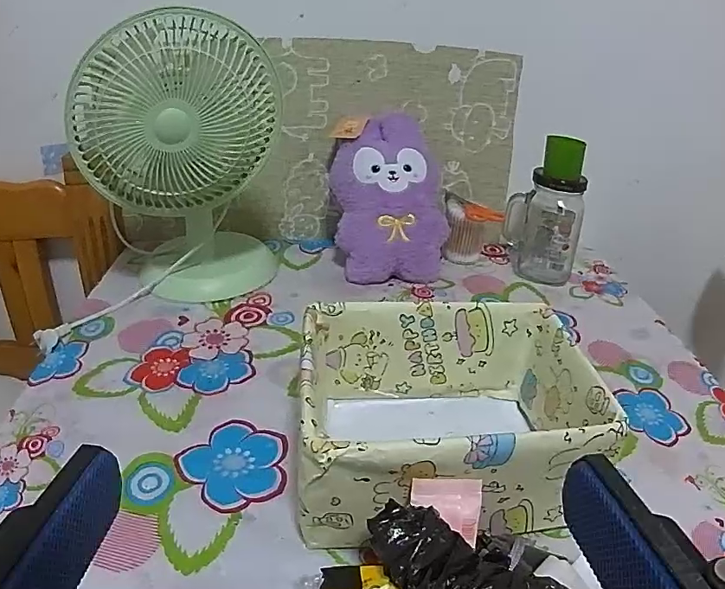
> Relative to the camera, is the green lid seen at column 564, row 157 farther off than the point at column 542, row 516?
Yes.
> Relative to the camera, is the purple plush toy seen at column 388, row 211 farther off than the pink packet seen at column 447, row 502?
Yes.
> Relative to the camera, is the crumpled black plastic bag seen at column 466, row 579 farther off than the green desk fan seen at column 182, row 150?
No.
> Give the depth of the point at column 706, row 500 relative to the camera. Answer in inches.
Around 13.3 in.
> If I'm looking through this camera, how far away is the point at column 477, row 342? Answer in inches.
Around 16.3 in.
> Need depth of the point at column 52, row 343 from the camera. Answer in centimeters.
Around 47.8 cm.
